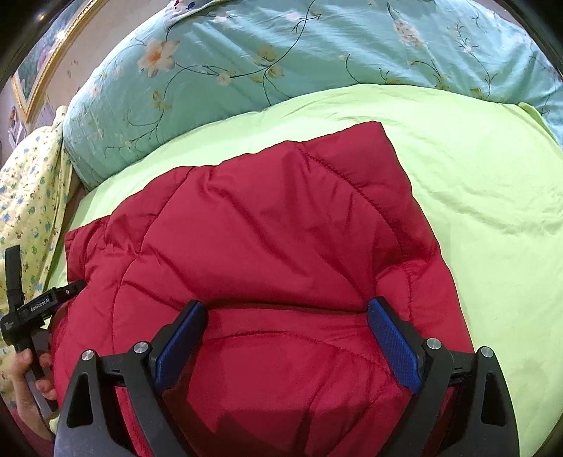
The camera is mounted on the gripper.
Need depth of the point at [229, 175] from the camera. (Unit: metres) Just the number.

0.136

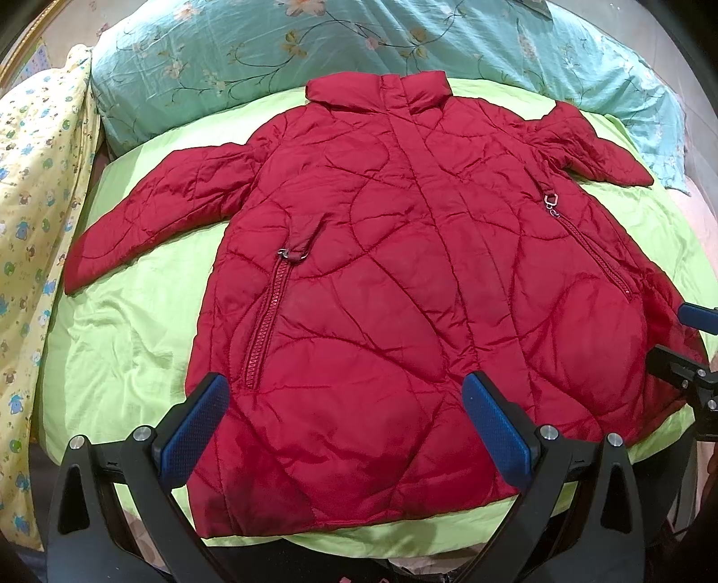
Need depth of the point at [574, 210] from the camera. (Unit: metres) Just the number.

0.243

